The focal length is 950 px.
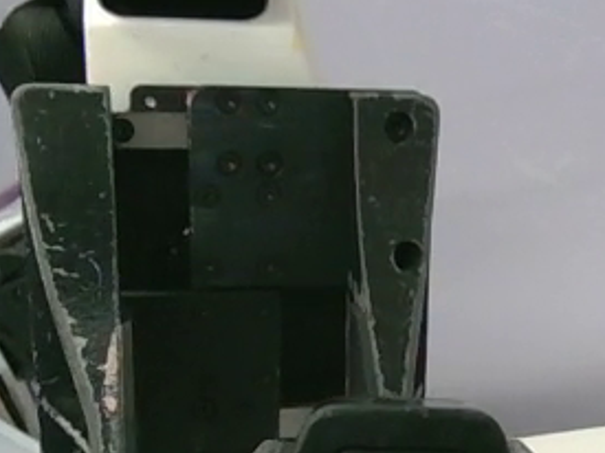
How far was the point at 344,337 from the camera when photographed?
247 mm

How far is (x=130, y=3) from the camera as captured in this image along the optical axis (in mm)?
248

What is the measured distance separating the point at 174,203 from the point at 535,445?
1.756 ft

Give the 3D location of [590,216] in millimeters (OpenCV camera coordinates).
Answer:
(213, -7, 686)

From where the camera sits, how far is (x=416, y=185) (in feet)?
0.758

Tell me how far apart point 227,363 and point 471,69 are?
46.1cm

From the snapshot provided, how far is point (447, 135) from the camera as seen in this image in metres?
0.683

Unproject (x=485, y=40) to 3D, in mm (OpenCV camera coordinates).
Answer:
(125, -124, 651)

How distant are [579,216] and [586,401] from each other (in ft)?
0.532

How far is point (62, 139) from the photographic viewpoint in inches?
8.71

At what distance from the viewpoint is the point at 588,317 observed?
0.718 metres

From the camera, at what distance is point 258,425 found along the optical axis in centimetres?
24.5

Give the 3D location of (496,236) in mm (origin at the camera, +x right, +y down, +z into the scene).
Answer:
(146, 8, 706)

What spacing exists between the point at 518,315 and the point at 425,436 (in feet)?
2.130

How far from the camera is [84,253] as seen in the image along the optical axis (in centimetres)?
21.5

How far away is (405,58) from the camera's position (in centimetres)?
66.7

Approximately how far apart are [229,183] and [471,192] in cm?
47.8
